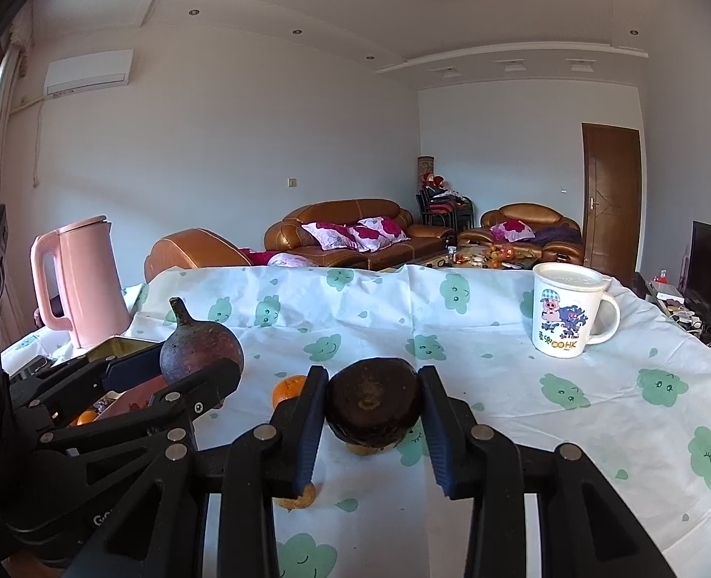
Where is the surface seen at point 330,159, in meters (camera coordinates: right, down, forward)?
(-0.295, -1.492, 3.266)

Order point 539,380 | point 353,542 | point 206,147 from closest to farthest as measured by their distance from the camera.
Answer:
1. point 353,542
2. point 539,380
3. point 206,147

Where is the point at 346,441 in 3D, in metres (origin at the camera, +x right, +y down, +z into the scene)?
(-0.004, 0.056, 0.101)

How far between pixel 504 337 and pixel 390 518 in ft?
0.933

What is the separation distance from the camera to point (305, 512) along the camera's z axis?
15.2 centimetres

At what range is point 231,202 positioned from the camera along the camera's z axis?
2.528m

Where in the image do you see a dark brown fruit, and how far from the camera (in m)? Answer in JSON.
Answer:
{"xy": [374, 401], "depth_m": 0.100}

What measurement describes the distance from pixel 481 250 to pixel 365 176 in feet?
6.564

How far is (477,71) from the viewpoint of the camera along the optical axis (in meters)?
3.198

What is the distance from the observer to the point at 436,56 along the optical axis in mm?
3005

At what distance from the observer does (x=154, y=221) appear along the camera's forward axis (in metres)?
2.037

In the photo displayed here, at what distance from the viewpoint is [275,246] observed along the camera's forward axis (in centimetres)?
269.6

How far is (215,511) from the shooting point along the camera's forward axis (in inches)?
5.54

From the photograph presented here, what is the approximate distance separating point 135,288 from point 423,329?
0.589m

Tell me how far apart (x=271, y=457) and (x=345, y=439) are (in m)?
0.040

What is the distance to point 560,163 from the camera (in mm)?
3163

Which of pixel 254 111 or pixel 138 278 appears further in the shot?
pixel 254 111

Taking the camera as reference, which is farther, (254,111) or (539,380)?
(254,111)
